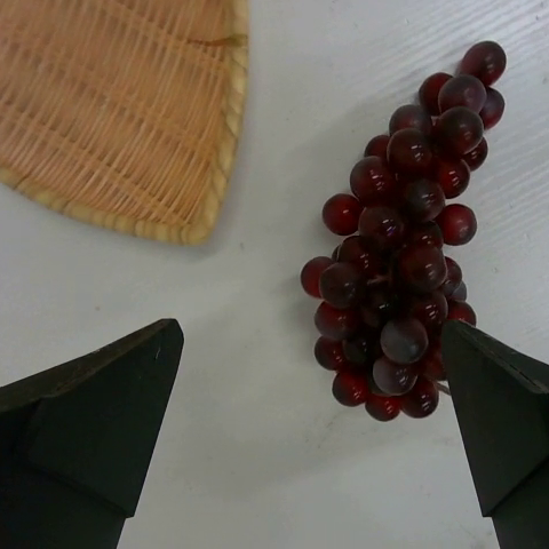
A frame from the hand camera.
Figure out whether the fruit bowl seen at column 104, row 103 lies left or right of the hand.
Hmm, left.
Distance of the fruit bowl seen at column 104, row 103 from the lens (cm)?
Somewhere near 24.0 cm.
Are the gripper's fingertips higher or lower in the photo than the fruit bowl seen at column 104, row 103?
The gripper's fingertips are lower in the photo.
